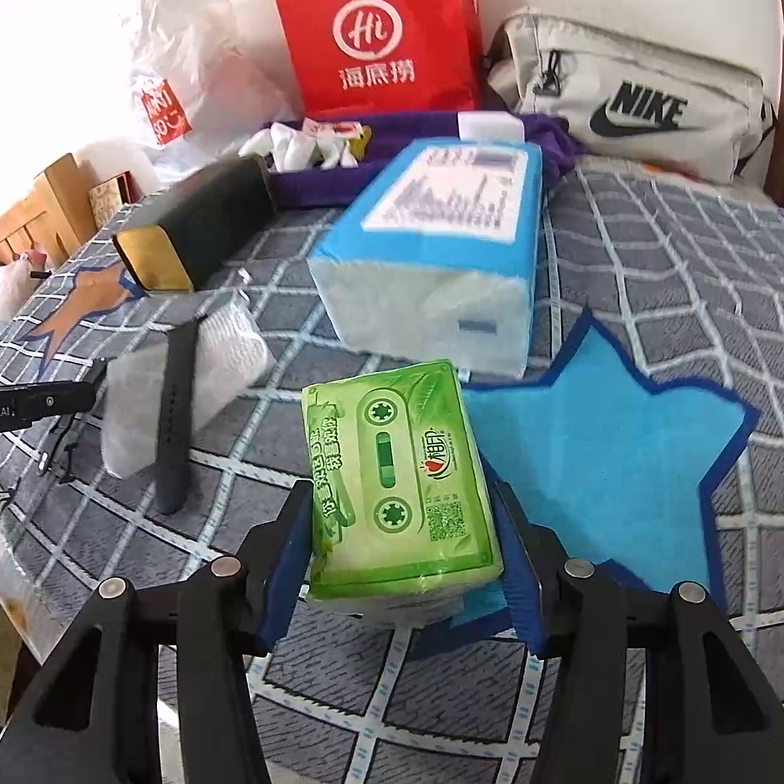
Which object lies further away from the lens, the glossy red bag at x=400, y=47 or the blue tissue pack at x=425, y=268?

the glossy red bag

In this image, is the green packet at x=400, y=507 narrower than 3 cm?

nope

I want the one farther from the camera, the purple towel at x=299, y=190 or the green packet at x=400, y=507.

the purple towel

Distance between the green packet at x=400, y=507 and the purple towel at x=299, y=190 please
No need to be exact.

29 cm

